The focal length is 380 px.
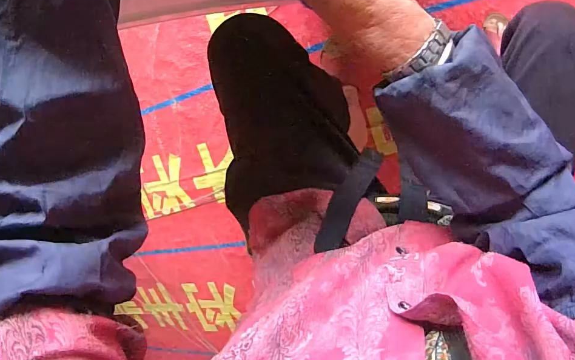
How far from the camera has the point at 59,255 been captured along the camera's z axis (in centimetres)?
16.4

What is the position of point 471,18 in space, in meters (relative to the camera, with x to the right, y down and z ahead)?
(0.455, -0.375, 0.769)

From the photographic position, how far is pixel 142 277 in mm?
1429

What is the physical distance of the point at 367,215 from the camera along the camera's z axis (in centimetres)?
36.9

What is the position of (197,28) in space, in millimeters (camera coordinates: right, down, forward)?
(-252, -422, 970)

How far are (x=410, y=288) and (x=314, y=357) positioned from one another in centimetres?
7.5

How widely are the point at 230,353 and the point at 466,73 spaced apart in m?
0.209

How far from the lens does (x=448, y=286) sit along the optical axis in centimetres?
22.6

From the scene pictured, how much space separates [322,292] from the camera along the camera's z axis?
0.242m

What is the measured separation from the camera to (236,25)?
0.508 m

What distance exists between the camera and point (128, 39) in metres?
1.099

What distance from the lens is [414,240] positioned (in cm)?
28.3

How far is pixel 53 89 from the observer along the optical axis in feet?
0.525

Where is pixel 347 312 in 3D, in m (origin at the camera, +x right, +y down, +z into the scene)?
(0.036, 0.079, 0.211)
